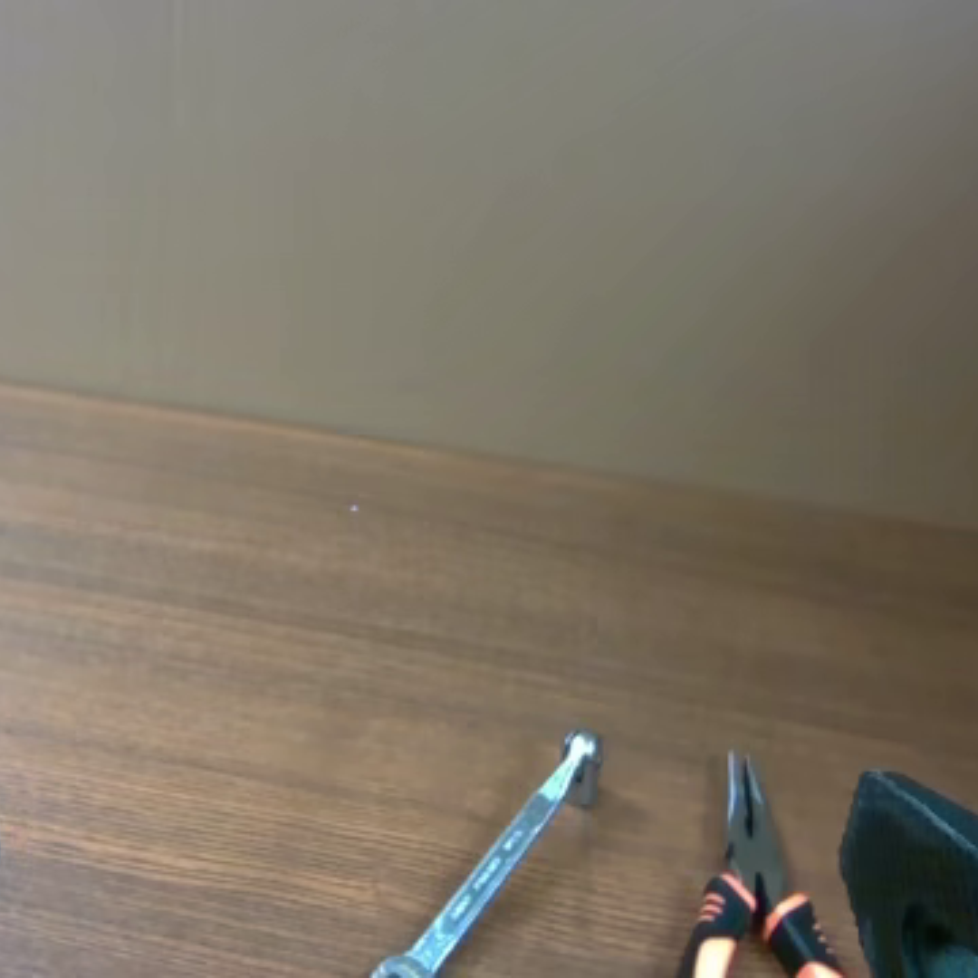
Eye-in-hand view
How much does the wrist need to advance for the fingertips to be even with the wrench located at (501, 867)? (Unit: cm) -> 15.0 centimetres
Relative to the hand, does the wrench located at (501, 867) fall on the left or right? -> Right
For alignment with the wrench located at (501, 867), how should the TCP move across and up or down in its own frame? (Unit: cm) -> 2.9 centimetres right, 17.5 centimetres down
